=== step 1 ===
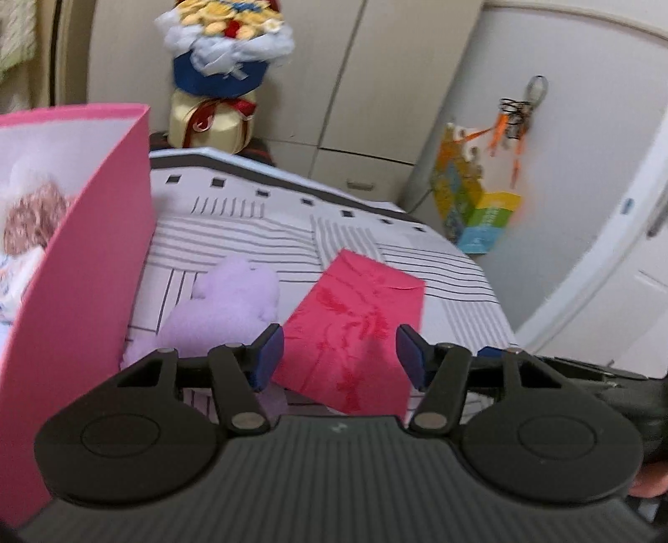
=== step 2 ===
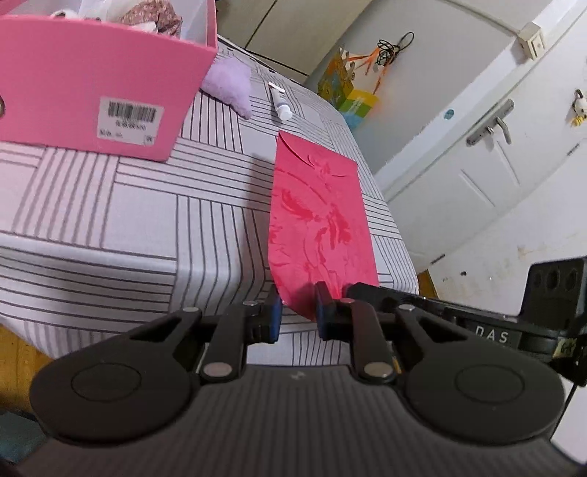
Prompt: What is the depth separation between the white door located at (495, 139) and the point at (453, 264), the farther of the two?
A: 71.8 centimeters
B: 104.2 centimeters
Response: A

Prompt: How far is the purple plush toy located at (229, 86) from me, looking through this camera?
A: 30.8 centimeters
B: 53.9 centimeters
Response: A

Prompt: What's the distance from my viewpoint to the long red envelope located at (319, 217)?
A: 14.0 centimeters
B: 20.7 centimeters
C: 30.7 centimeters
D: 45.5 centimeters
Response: B

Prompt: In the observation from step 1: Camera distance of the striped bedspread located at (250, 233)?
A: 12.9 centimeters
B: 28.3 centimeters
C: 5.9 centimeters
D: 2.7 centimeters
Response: B

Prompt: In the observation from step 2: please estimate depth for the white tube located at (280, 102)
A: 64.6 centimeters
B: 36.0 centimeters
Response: B

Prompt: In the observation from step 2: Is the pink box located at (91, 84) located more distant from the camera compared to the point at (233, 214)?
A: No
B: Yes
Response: A

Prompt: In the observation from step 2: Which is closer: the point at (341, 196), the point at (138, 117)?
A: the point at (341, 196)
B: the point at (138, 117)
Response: B

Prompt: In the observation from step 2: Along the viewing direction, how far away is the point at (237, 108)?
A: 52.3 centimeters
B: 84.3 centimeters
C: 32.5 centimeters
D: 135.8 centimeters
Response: C

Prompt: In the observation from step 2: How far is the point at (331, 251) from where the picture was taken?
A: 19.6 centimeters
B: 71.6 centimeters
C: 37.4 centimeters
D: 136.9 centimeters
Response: A

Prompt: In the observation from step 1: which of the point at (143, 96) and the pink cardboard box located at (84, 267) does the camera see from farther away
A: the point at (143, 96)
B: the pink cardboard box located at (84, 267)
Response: A

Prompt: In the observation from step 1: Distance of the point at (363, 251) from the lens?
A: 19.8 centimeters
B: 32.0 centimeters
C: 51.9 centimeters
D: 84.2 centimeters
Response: B

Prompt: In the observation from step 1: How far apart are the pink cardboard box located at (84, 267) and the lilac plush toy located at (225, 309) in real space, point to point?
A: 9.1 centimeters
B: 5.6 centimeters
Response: A

